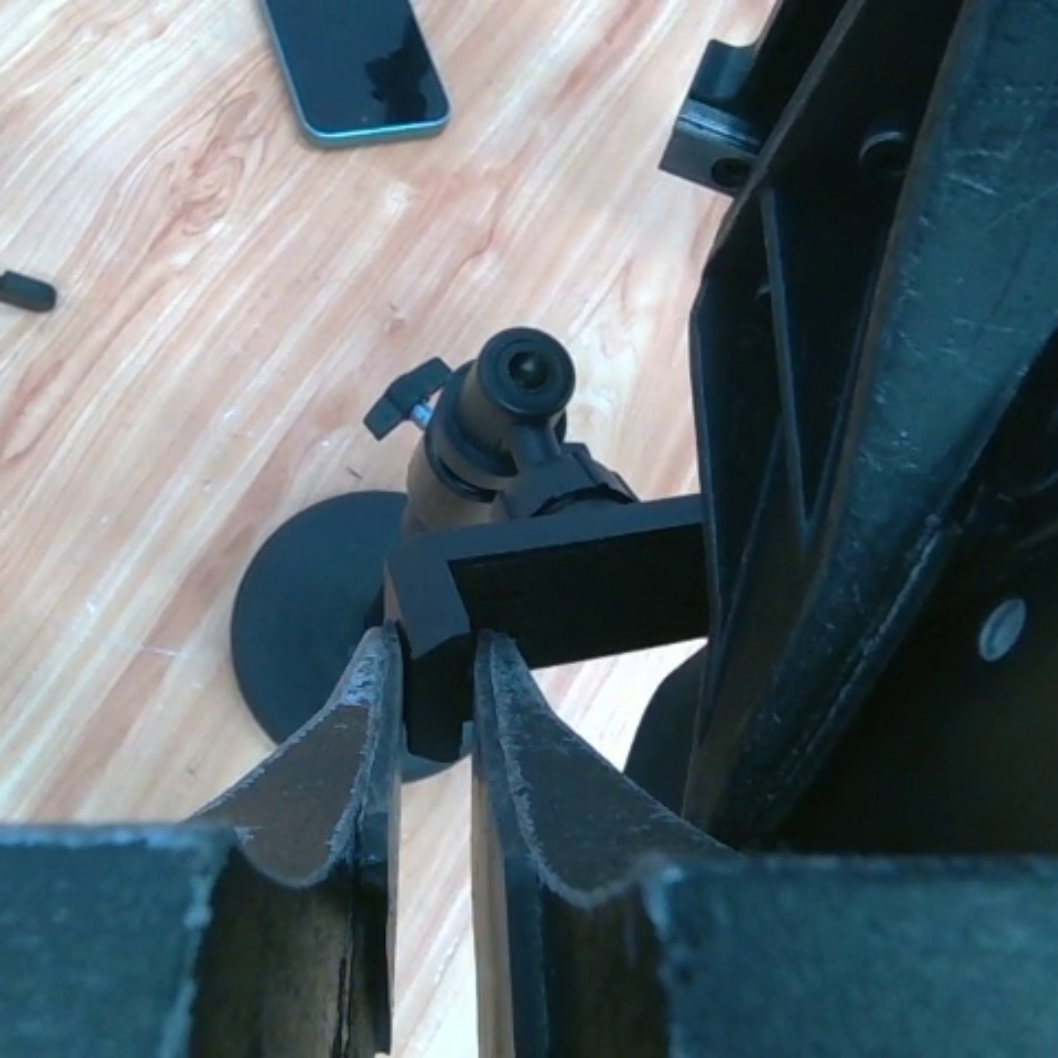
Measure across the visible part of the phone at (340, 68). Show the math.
True span ~ 7.0 cm
Edge pixels: (284, 75), (430, 59)
Apparent span = sqrt((430 - 284)**2 + (75 - 59)**2) = 147 px
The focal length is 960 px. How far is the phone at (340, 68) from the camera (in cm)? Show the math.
Distance from the camera = focal length * true span / apparent span = 960 * 7.0 / 147 = 45.7 cm
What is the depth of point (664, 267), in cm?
44.8
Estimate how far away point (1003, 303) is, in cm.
7.7
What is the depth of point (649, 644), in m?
0.16
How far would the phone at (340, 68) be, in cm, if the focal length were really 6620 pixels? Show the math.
Distance from the camera = focal length * true span / apparent span = 6620 * 7.0 / 147 = 315.2 cm
